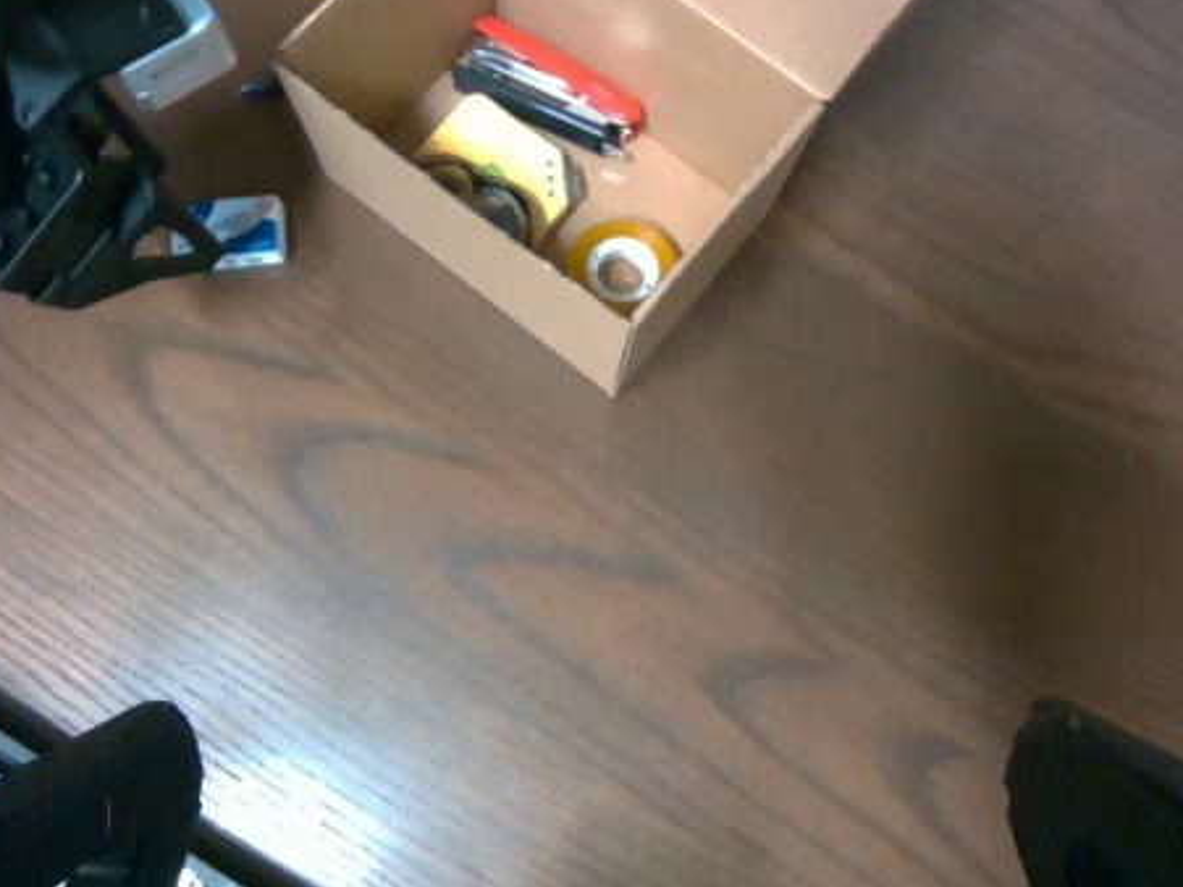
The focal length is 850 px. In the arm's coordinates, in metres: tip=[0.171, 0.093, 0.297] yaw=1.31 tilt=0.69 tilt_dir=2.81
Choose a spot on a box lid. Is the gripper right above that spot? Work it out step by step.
Box lid: pixel (811, 27)
Where the gripper would land: (549, 699)
Offset right in the image ~ 0.104 m
Offset up in the image ~ 0.284 m
Image right, in the arm's axes = (cos(yaw), sin(yaw)) = (cos(1.31), sin(1.31)) = (0.258, 0.966)
Image up, in the arm's axes = (-sin(yaw), cos(yaw)) = (-0.966, 0.258)
Move = offset right * image right + offset up * image up = 0.104 * (0.258, 0.966) + 0.284 * (-0.966, 0.258) = (-0.248, 0.174) m
Goal = tip + move = (0.171, 0.093) + (-0.248, 0.174) = (-0.077, 0.267) m
Distance to move = sqrt((-0.248)**2 + 0.174**2) = 0.303 m
Lined up (within 0.02 m)? 0.303 >= 0.02, so no
